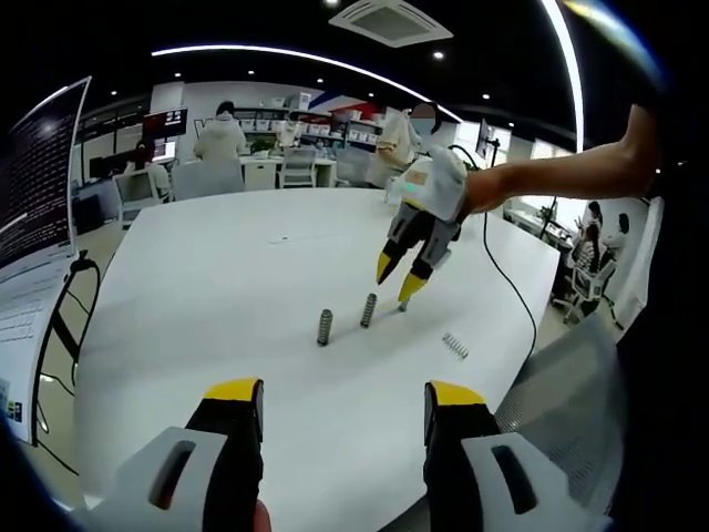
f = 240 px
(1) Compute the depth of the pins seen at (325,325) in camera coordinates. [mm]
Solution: Roughly 292 mm
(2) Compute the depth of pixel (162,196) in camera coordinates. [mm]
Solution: Roughly 1561 mm
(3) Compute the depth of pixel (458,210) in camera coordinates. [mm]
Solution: Roughly 247 mm
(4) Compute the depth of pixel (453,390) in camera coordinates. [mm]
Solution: Roughly 90 mm
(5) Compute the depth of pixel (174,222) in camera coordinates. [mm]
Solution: Roughly 614 mm
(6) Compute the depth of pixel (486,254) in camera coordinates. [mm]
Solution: Roughly 760 mm
